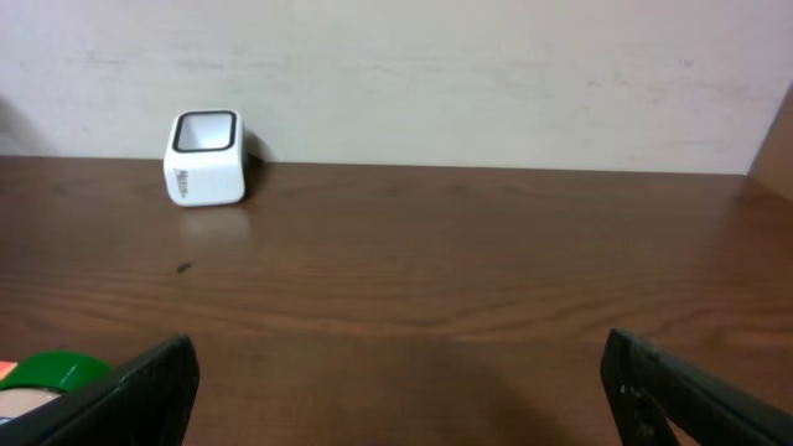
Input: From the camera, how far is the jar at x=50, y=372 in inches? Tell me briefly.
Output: I'd say 8.2 in.
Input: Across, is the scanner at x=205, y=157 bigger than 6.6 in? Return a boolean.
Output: false
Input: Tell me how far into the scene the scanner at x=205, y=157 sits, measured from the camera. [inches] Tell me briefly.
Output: Around 18.4 in.
